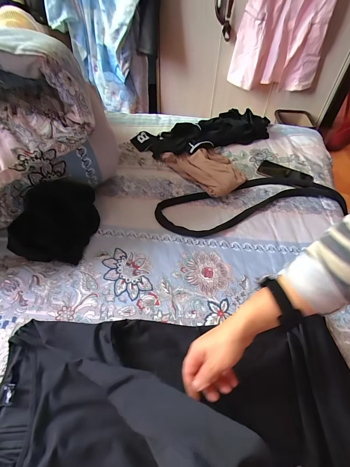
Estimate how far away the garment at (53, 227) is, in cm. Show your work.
Edges: (8, 227), (99, 226)
Real size ≈ 21.8 cm
Apparent size = √((99 − 8)² + (227 − 226)²) = 91 px
Focal length ≈ 260 px
Depth = focal length × real size ÷ apparent size = 260 × 21.8 ÷ 91 = 62.3 cm
